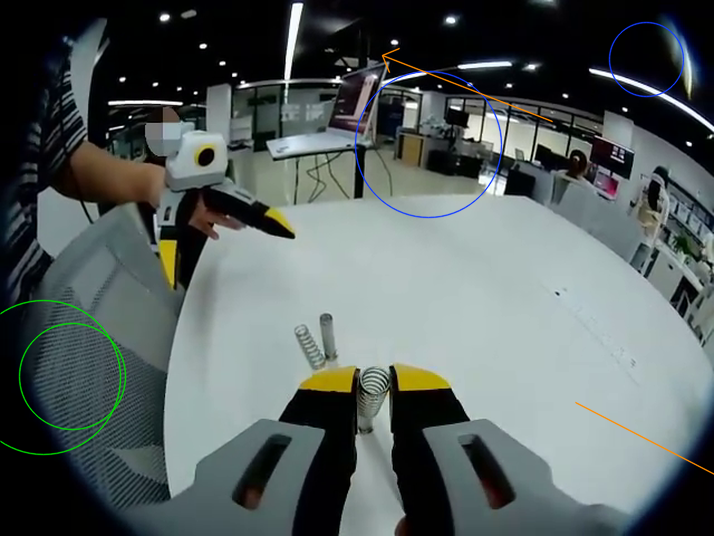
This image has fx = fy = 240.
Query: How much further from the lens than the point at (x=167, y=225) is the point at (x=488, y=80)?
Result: 151.7in
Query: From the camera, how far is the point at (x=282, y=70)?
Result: 160.8in
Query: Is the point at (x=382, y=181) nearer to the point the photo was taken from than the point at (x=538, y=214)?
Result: No
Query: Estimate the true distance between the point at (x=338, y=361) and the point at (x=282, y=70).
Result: 258.1in
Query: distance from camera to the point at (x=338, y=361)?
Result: 8.8in
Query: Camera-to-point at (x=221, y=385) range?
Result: 7.1in
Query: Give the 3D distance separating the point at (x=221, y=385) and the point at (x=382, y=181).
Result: 156.8in
